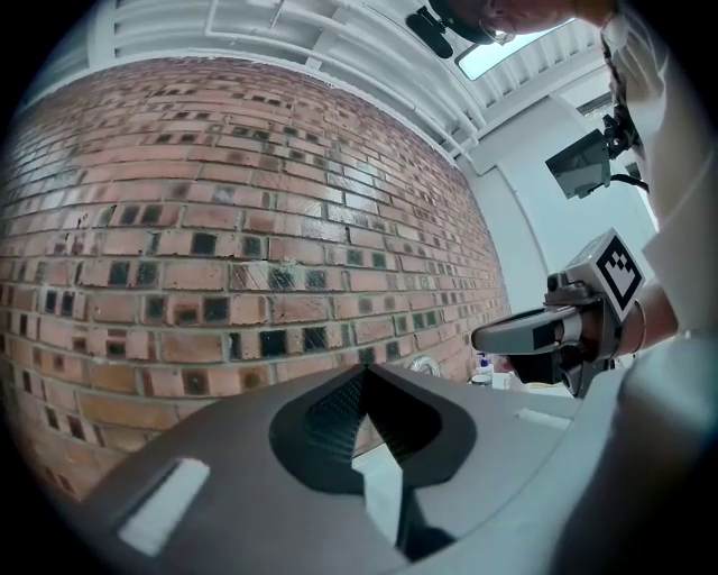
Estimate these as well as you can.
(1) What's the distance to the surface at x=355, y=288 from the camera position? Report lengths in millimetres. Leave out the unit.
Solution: 400
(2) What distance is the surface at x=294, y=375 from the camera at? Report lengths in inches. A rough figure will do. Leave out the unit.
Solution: 11
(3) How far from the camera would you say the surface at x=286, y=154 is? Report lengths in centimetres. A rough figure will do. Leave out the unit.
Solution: 38
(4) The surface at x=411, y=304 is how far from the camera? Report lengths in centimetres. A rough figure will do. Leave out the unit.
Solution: 49
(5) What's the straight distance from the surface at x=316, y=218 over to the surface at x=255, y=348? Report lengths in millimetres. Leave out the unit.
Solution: 311
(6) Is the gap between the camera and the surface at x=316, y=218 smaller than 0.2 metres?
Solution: no
